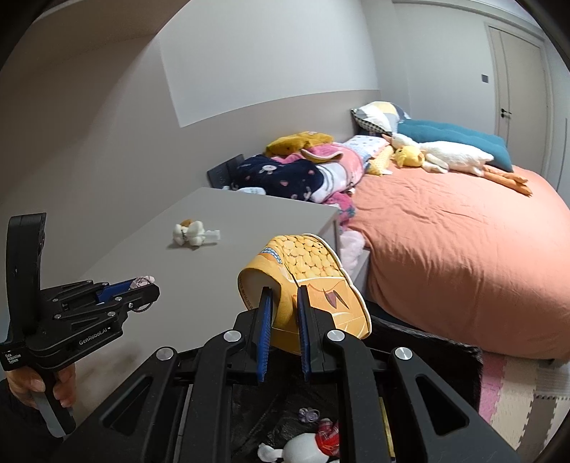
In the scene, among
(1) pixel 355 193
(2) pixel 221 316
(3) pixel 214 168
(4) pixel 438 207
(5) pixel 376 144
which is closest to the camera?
(2) pixel 221 316

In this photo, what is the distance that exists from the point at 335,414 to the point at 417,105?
2.910 meters

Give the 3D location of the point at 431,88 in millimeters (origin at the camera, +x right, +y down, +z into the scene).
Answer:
(1701, -1694, 1747)

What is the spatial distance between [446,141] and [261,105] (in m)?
1.366

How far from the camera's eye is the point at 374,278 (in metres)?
0.800

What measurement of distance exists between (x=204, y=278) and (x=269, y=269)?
249 mm

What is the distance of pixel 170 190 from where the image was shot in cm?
62.2

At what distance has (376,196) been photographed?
3.216 feet

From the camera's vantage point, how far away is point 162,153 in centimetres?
56.7

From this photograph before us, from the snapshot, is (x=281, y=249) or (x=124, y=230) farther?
(x=124, y=230)

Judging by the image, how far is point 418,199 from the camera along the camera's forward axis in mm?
905

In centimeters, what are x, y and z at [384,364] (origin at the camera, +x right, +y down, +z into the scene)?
(3.5, 4.6, 6.1)

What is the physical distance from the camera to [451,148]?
3.577 ft

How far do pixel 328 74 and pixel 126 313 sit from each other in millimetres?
1601

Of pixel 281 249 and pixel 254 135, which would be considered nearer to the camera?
pixel 281 249

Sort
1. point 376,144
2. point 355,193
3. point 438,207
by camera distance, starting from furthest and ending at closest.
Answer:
point 376,144, point 355,193, point 438,207

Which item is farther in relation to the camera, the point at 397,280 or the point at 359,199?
the point at 359,199

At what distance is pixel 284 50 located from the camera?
837 millimetres

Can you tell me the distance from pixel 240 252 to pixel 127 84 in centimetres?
58.0

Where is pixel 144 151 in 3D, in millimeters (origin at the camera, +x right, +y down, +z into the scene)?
(-406, -234, 515)

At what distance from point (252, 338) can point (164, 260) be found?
39.8 cm

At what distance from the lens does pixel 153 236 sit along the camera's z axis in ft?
1.626

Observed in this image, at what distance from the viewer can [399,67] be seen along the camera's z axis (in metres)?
1.824
